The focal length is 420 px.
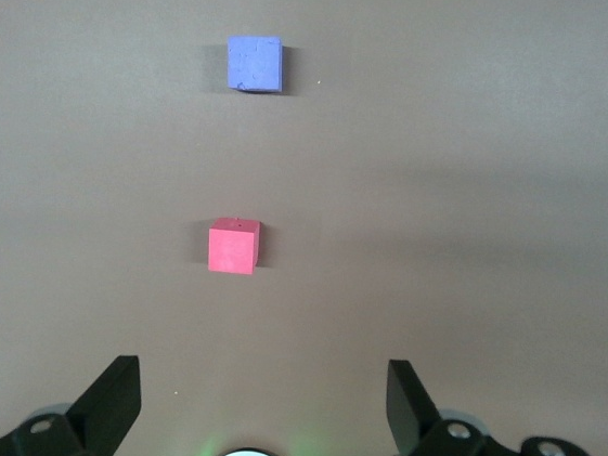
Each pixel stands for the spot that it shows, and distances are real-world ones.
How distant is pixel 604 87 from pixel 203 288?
24.02 inches

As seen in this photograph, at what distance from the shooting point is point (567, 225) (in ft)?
1.956

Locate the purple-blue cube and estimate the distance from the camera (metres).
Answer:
[255,64], 0.493 metres

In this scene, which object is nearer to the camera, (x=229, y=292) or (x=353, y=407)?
(x=229, y=292)

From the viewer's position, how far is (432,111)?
1.833 feet

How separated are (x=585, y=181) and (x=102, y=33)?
678 millimetres

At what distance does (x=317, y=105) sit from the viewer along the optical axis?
22.03 inches

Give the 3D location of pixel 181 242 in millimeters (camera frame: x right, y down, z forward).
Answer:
(-181, 21, 613)

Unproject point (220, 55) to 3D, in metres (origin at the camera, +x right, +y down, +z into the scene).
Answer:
(-0.110, -0.226, 0.544)

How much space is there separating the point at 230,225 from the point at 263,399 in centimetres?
30.5

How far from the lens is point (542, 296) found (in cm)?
62.5

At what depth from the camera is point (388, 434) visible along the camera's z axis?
0.694 meters

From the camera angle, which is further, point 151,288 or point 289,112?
point 151,288

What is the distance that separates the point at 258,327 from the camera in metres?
0.647

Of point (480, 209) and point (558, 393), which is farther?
point (558, 393)

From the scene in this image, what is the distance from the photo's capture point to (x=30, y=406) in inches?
27.41

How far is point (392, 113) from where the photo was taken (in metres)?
0.560

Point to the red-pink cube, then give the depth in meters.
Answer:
[233, 248], 0.558 meters

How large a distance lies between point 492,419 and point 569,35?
57.2 cm
